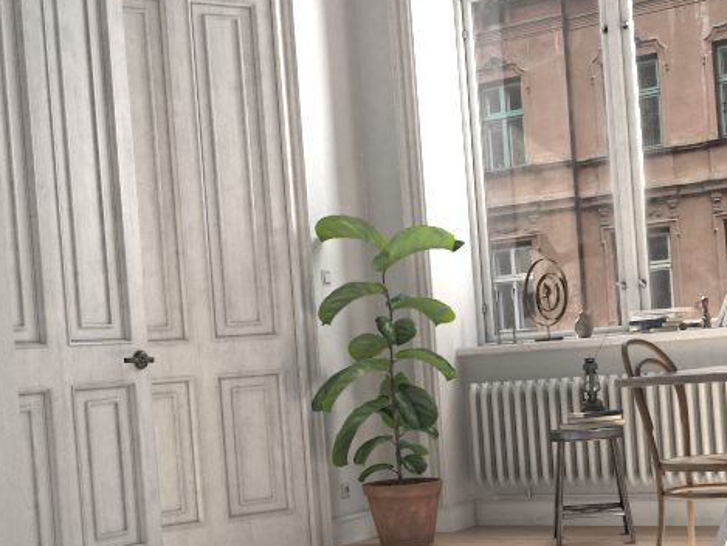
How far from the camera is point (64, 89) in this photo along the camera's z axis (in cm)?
555

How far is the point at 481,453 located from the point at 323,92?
203 cm

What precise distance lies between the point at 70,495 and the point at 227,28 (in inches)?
98.5

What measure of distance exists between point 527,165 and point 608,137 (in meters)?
0.46

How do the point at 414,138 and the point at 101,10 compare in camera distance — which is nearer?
the point at 101,10

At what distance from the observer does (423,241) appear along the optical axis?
6.64 m

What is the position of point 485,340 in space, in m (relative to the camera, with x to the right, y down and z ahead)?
(0.66, 0.37, 7.50)

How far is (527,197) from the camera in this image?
7412mm

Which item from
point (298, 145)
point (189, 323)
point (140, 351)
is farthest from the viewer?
point (298, 145)

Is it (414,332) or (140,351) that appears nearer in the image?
(140,351)

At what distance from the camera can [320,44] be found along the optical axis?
7133mm

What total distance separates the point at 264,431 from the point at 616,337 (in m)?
1.79

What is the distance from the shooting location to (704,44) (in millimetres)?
6924

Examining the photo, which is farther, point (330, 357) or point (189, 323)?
point (330, 357)

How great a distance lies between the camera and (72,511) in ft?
17.4

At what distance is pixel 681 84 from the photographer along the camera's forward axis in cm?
698

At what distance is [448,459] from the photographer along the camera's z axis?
280 inches

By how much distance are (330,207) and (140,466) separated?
1.96 m

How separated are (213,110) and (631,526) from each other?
2738 mm

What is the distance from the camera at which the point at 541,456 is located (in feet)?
22.6

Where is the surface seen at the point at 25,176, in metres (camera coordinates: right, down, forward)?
(-1.31, -0.37, 5.32)

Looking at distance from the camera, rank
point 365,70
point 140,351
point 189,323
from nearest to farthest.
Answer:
point 140,351 < point 189,323 < point 365,70

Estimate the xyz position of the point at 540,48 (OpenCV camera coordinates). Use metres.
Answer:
(0.92, -1.17, 7.39)
